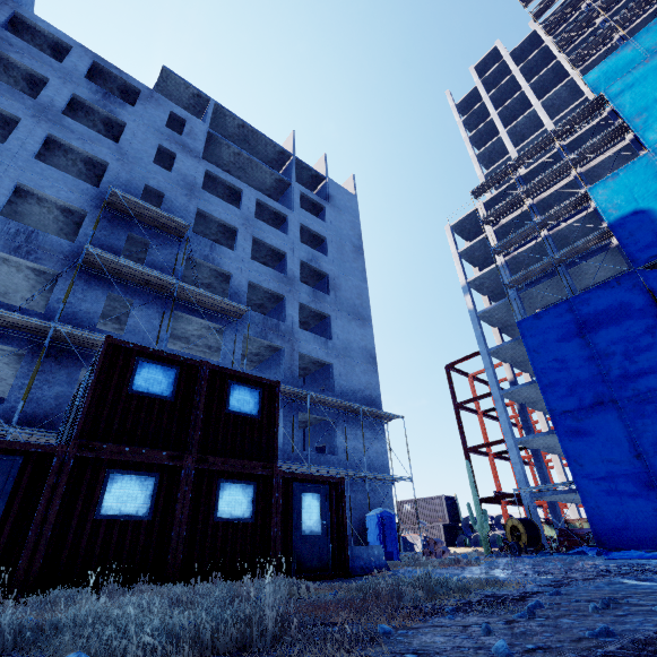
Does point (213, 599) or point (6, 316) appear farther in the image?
point (6, 316)

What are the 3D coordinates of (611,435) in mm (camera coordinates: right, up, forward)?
(17302, -6597, 22501)

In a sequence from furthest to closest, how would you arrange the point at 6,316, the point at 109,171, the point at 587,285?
the point at 587,285
the point at 109,171
the point at 6,316

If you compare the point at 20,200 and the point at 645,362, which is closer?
the point at 20,200

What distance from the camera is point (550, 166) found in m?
35.3

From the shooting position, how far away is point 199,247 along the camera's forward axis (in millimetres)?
21825

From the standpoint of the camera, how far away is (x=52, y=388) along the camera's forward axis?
1400 cm

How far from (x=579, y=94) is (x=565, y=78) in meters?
4.00

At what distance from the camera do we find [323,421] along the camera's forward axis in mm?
24458

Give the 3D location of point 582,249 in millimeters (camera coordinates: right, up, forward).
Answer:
(19575, 6100, 28452)

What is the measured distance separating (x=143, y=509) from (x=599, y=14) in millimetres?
57939

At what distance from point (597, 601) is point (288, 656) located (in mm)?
4560

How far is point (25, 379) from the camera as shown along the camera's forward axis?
13.6m

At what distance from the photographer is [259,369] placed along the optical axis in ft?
83.6

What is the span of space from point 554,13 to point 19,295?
58351 mm

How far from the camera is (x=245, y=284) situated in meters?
22.9

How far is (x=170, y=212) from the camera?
21.5 metres

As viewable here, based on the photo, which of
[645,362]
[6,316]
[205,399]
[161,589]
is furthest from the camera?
[645,362]

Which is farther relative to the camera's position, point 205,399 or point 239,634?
point 205,399

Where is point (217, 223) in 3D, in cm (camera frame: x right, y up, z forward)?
(-769, 725, 2491)

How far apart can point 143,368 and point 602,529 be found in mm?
26465

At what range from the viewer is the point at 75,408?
911cm

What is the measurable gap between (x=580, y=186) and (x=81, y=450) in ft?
124
